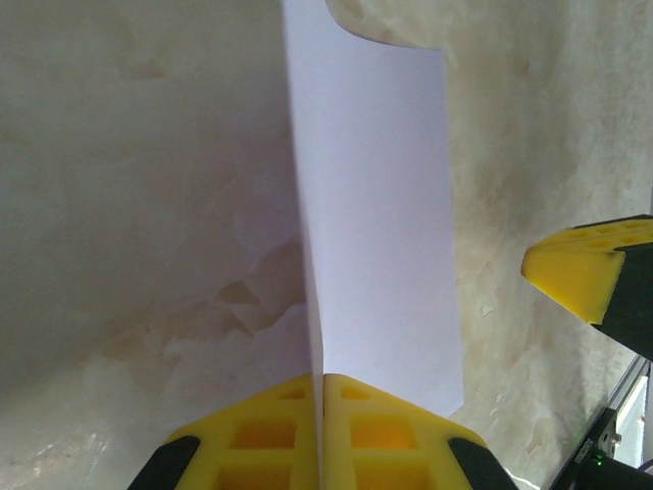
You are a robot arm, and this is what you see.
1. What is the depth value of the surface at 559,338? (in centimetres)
Estimated at 34.3 cm.
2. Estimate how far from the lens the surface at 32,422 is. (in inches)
3.9 in, roughly.
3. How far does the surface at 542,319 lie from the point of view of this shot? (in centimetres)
Its depth is about 31.2 cm.
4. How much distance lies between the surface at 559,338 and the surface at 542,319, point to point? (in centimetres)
About 5.0 cm.
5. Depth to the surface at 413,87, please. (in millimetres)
181 mm or so.
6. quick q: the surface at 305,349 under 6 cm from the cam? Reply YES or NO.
NO
